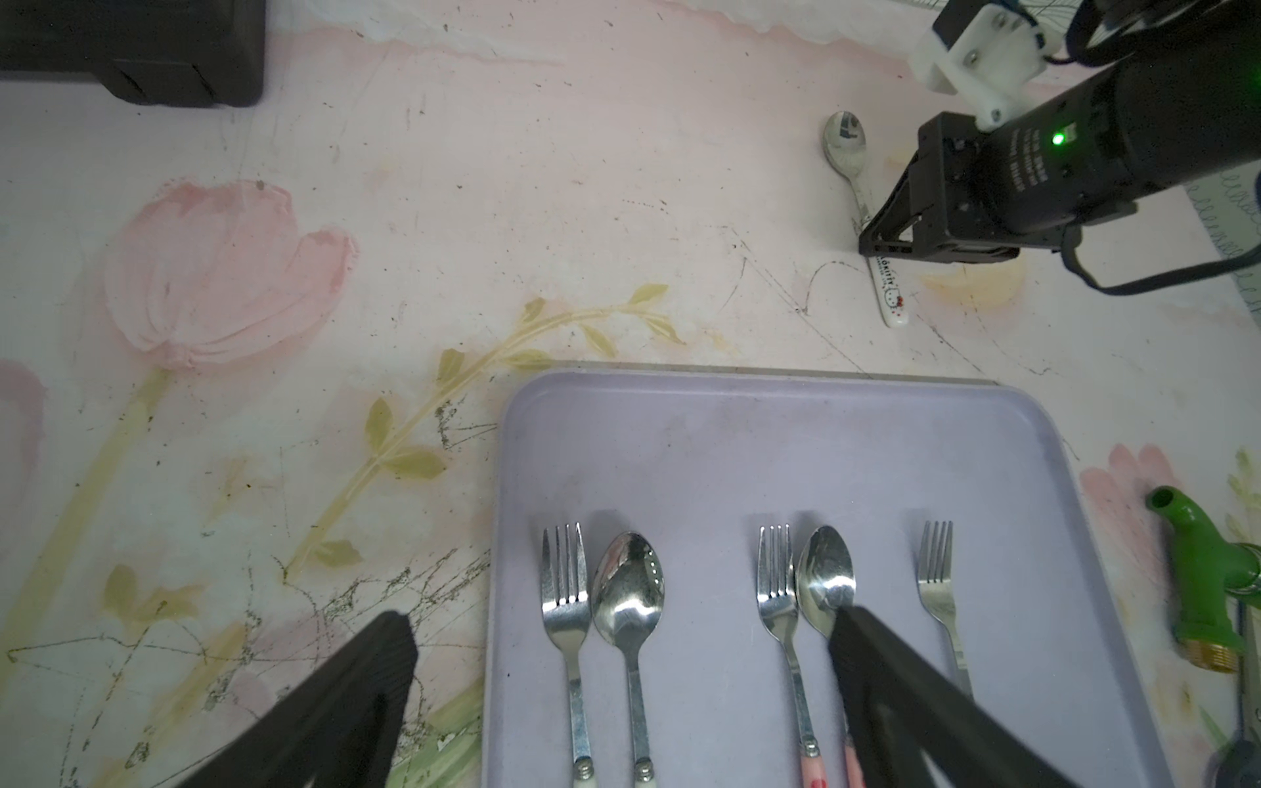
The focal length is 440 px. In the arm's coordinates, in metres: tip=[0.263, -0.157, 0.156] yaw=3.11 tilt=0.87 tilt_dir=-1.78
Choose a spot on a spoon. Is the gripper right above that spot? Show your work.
Spoon: pixel (628, 589)
Where the gripper would land: (565, 601)
Error right in the picture ≈ 0.029 m
Error up in the picture ≈ 0.005 m
Picture right, in the arm's axes = (cos(yaw), sin(yaw)) = (cos(3.11), sin(3.11)) = (-1.000, 0.032)
Picture up, in the arm's axes = (-sin(yaw), cos(yaw)) = (-0.032, -1.000)
Move = error right × picture right + error up × picture up = 0.029 × (-1.000, 0.032) + 0.005 × (-0.032, -1.000) = (-0.029, -0.004) m
Target = tip + move = (0.263, -0.157) + (-0.029, -0.004) = (0.234, -0.161) m
Length of the move = √((-0.029)² + (-0.004)²) = 0.029 m
Lined up (within 0.02 m)? 0.029 ≥ 0.02, so no
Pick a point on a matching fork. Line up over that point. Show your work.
Matching fork: pixel (562, 589)
Where the gripper would land: (565, 601)
Error right in the picture ≈ -0.001 m
Error up in the picture ≈ 0.005 m
Picture right, in the arm's axes = (cos(yaw), sin(yaw)) = (cos(3.11), sin(3.11)) = (-1.000, 0.032)
Picture up, in the arm's axes = (-sin(yaw), cos(yaw)) = (-0.032, -1.000)
Move = error right × picture right + error up × picture up = -0.001 × (-1.000, 0.032) + 0.005 × (-0.032, -1.000) = (0.001, -0.005) m
Target = tip + move = (0.263, -0.157) + (0.001, -0.005) = (0.264, -0.162) m
Length of the move = √(0.001² + (-0.005)²) = 0.005 m
Lined up already (within 0.02 m)? 0.005 < 0.02, so yes
